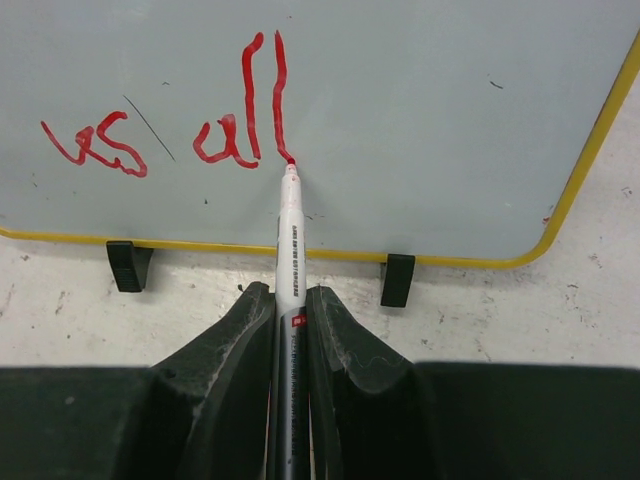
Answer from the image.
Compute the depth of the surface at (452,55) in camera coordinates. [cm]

14.9 cm

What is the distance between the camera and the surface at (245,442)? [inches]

2.6 in

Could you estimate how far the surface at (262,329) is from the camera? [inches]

3.9 in

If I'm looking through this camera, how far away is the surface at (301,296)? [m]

0.132 m

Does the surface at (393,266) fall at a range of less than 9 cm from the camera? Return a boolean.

false

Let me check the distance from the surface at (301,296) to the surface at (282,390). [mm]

33 mm

